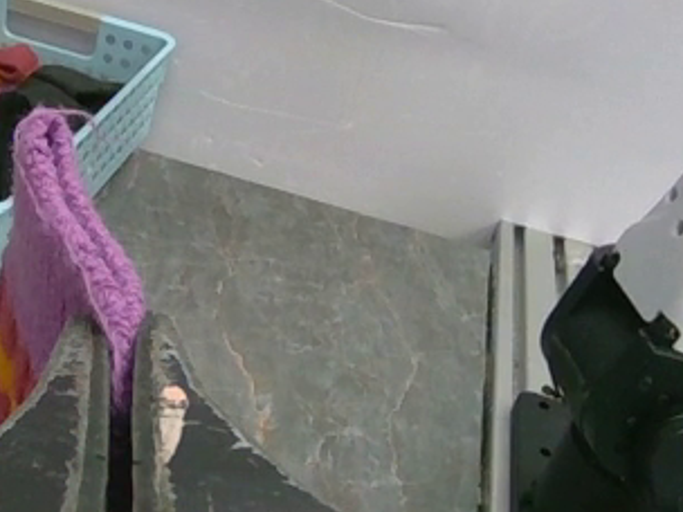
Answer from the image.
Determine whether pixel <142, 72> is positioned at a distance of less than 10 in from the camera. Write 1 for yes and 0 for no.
0
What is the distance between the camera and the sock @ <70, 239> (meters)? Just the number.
0.141
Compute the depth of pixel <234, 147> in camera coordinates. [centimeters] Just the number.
75.8
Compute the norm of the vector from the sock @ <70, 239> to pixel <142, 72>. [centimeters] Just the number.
55.1
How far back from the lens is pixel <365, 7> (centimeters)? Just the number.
70.8
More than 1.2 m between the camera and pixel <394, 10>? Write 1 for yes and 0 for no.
0
